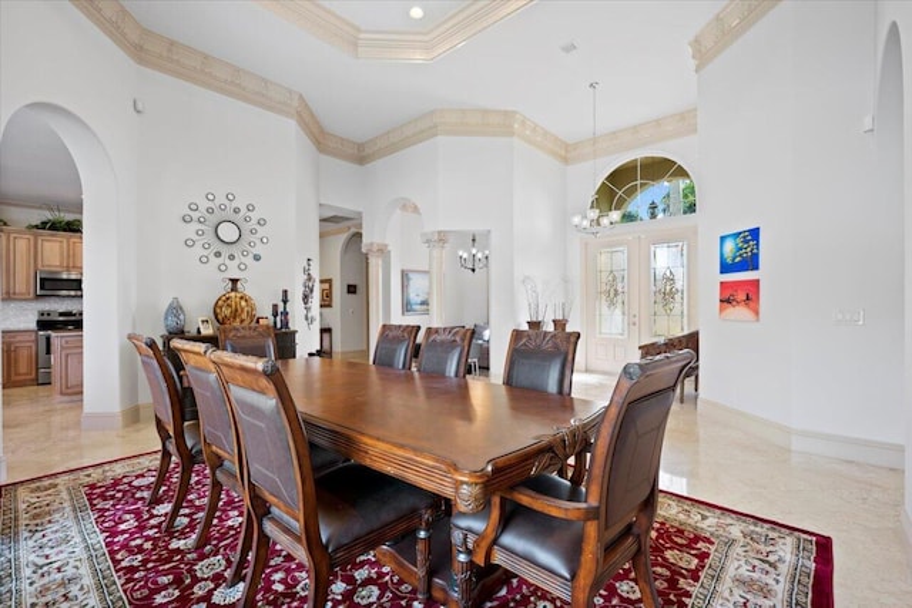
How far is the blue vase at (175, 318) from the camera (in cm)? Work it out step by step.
Edges: (173, 297), (175, 334)
Actual size ≈ 36.2 cm
Apparent size = √((175 - 173)² + (334 - 297)²) = 37 px
Focal length ≈ 430 px
Depth = focal length × actual size / apparent size = 430 × 36.2 / 37 = 420.7 cm
